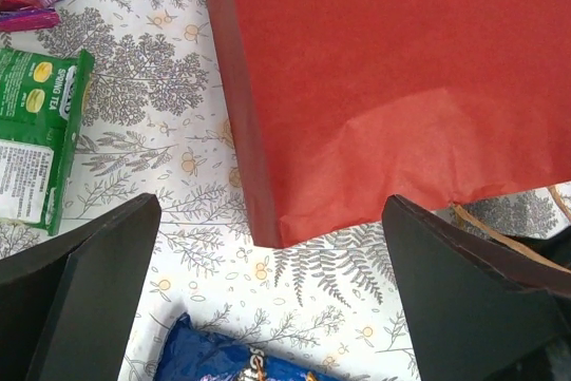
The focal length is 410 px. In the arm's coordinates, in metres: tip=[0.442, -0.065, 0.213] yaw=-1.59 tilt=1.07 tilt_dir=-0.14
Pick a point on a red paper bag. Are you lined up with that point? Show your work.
Red paper bag: pixel (415, 42)
Going straight down, the gripper lands at: (220, 216)
Error right in the image ≈ 0.111 m
Error up in the image ≈ 0.109 m
Image right, in the arm's axes = (cos(yaw), sin(yaw)) = (cos(-1.59), sin(-1.59)) = (-0.019, -1.000)
Image up, in the arm's axes = (-sin(yaw), cos(yaw)) = (1.000, -0.019)
Move = error right · image right + error up · image up = 0.111 · (-0.019, -1.000) + 0.109 · (1.000, -0.019) = (0.107, -0.113) m
Target = tip + move = (0.442, -0.065) + (0.107, -0.113) = (0.549, -0.178) m
Distance to move = √(0.107² + (-0.113)²) = 0.156 m
Lined up (within 0.02 m)? 0.156 ≥ 0.02, so no
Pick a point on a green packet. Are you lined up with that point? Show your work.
Green packet: pixel (11, 103)
Going straight down, the gripper lands at: (220, 216)
Error right in the image ≈ -0.158 m
Error up in the image ≈ 0.079 m
Image right, in the arm's axes = (cos(yaw), sin(yaw)) = (cos(-1.59), sin(-1.59)) = (-0.019, -1.000)
Image up, in the arm's axes = (-sin(yaw), cos(yaw)) = (1.000, -0.019)
Move = error right · image right + error up · image up = -0.158 · (-0.019, -1.000) + 0.079 · (1.000, -0.019) = (0.082, 0.156) m
Target = tip + move = (0.442, -0.065) + (0.082, 0.156) = (0.524, 0.091) m
Distance to move = √(0.082² + 0.156²) = 0.176 m
Lined up (within 0.02 m)? 0.176 ≥ 0.02, so no
